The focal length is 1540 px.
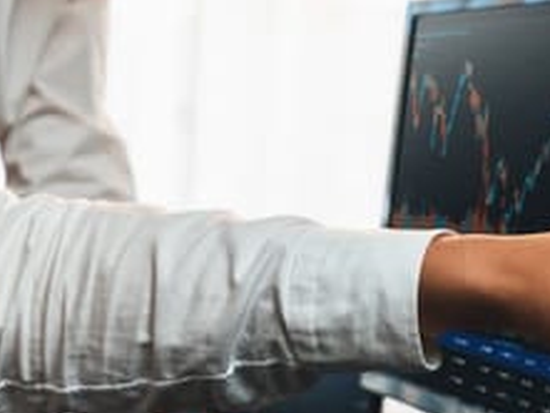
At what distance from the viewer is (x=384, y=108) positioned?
2.29 m

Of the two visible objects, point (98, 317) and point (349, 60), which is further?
point (349, 60)

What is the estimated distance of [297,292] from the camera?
884 millimetres

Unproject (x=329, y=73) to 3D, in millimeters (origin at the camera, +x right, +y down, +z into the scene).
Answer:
(82, -195, 2266)

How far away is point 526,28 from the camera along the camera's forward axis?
113 centimetres

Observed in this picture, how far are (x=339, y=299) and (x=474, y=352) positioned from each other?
0.93 feet

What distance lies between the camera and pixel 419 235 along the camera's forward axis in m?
0.86

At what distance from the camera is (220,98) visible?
2259 mm

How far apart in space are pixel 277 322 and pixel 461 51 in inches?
15.8

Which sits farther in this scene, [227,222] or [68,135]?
[68,135]

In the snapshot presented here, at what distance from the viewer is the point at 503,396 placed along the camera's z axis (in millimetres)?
1081

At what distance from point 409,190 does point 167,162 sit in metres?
1.00

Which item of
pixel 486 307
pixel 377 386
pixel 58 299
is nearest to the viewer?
pixel 486 307

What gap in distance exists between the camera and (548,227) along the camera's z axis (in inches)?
41.6

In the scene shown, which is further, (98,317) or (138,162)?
(138,162)

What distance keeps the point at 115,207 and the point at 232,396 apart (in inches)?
6.3

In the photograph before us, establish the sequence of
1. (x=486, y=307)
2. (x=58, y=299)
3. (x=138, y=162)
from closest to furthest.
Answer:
1. (x=486, y=307)
2. (x=58, y=299)
3. (x=138, y=162)

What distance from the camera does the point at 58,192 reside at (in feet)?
4.50

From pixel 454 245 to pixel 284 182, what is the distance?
56.4 inches

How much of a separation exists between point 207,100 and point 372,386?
1.02m

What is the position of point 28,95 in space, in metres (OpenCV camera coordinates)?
(-0.22, -0.10, 1.38)

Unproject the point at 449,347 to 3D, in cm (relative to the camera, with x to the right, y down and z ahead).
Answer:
(13, 11, 115)

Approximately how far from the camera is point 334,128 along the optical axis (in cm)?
227
